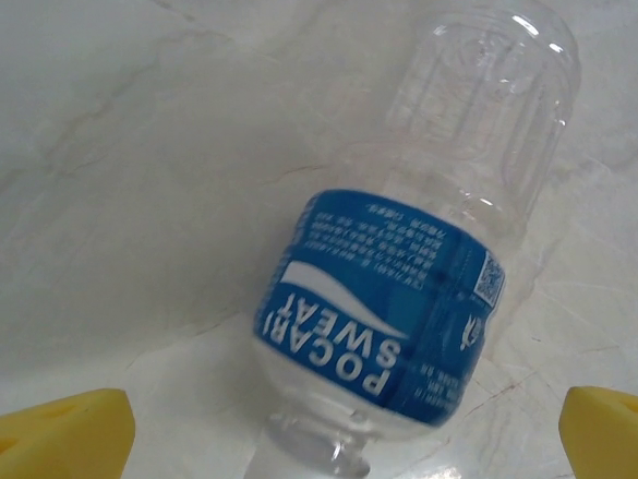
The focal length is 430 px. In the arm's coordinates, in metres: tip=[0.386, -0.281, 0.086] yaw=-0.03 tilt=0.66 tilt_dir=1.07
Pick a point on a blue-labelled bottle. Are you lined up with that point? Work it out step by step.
Blue-labelled bottle: pixel (382, 313)
Going straight down, the gripper lands at: (339, 406)
Error right in the picture ~ 0.009 m
Error up in the picture ~ 0.021 m
Picture right, in the arm's axes = (cos(yaw), sin(yaw)) = (cos(-0.03), sin(-0.03)) = (1.000, -0.030)
Picture up, in the arm's axes = (-sin(yaw), cos(yaw)) = (0.030, 1.000)
Move = error right * picture right + error up * picture up = 0.009 * (1.000, -0.030) + 0.021 * (0.030, 1.000) = (0.010, 0.021) m
Target = tip + move = (0.386, -0.281) + (0.010, 0.021) = (0.396, -0.260) m
Length of the move = sqrt(0.010**2 + 0.021**2) = 0.023 m
Lined up (within 0.02 m)? 0.023 >= 0.02, so no
